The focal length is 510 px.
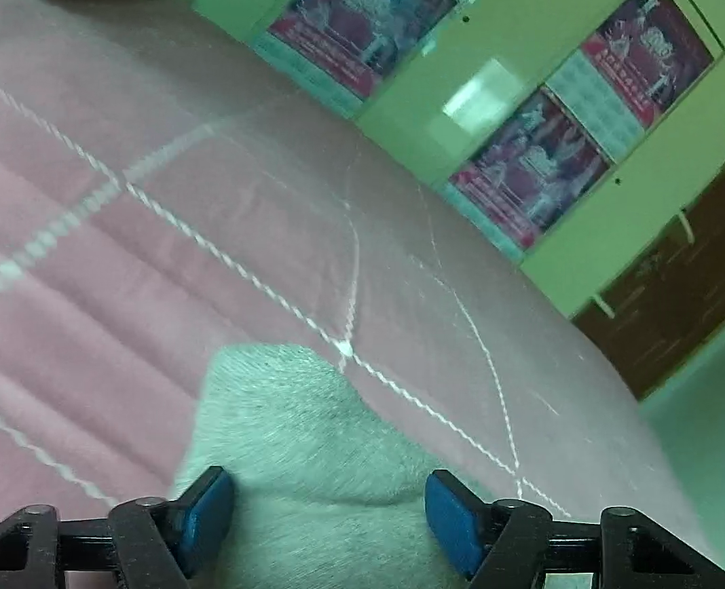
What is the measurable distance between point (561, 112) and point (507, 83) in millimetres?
211

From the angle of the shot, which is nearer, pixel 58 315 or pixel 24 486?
pixel 24 486

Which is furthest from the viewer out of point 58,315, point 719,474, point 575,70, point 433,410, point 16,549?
point 719,474

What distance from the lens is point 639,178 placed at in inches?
65.12

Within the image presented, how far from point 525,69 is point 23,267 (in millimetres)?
1650

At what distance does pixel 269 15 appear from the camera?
55.34 inches

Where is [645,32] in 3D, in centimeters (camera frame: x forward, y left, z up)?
(138.7, -98.5, 92.6)

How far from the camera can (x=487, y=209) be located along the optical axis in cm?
171.8

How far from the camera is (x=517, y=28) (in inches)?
56.09

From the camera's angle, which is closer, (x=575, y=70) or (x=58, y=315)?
(x=58, y=315)

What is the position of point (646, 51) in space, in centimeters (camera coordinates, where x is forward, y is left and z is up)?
(142.3, -99.2, 86.3)

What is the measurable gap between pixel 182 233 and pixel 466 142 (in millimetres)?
1499

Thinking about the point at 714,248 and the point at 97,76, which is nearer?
the point at 97,76

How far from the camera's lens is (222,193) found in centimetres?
33.1

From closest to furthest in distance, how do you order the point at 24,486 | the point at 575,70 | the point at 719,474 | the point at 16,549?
the point at 16,549 < the point at 24,486 < the point at 575,70 < the point at 719,474

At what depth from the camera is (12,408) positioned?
0.118 m

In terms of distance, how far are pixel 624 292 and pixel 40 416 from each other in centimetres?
272.7

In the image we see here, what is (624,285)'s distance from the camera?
2.400m

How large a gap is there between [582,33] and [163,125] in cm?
156.7

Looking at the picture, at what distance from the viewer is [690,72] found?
4.725 ft

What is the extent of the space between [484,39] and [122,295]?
1.575m

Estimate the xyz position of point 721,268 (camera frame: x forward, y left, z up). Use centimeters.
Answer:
(233.0, -201.5, 20.5)

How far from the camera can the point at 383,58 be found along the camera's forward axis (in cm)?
147.9
